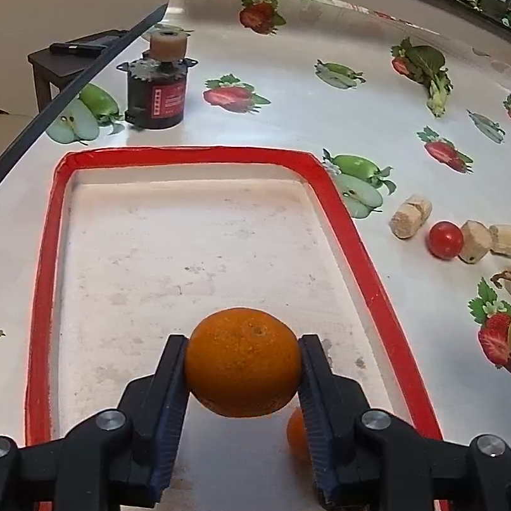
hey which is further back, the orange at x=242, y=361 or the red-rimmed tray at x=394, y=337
That would be the red-rimmed tray.

